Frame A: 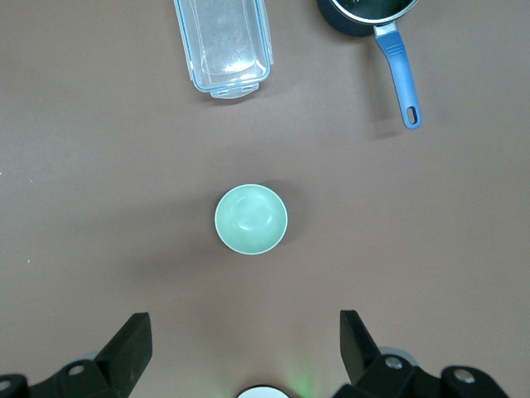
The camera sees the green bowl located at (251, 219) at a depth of 63.2 centimeters.
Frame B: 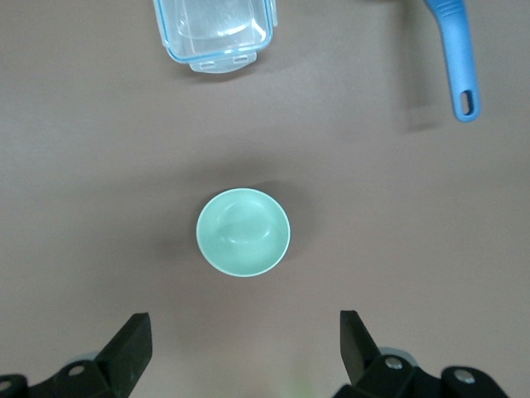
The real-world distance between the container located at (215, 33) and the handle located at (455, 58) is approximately 28.2 centimeters.
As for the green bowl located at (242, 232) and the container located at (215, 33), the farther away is the green bowl.
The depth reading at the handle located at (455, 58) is 35.6 centimeters.
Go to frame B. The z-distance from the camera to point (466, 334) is 55.8 centimeters.
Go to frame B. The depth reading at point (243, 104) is 46.4 centimeters.
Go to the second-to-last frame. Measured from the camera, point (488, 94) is 60.1 centimeters away.
